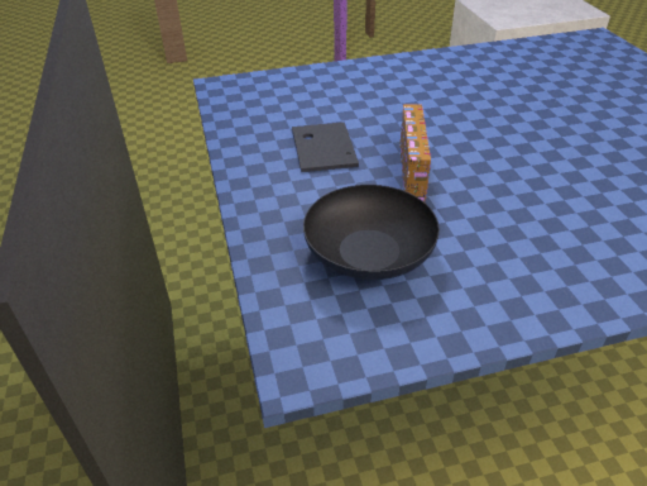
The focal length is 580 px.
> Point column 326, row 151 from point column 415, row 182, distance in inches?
roughly 10.6 in
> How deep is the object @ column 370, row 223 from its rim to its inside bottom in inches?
roughly 2.5 in
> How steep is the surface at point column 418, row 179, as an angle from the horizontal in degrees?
roughly 90 deg
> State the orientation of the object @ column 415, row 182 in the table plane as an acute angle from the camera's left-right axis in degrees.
roughly 87 deg
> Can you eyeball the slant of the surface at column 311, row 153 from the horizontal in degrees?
roughly 0 deg
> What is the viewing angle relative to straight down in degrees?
roughly 49 deg
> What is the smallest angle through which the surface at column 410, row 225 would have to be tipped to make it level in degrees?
roughly 32 deg
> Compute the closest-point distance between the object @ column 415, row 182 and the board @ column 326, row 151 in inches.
roughly 3.9 in
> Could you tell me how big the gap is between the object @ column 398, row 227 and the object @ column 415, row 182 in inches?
roughly 1.8 in
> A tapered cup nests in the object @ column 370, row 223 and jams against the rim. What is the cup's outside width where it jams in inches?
roughly 9.8 in
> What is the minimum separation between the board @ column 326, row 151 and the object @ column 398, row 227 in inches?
roughly 6.6 in
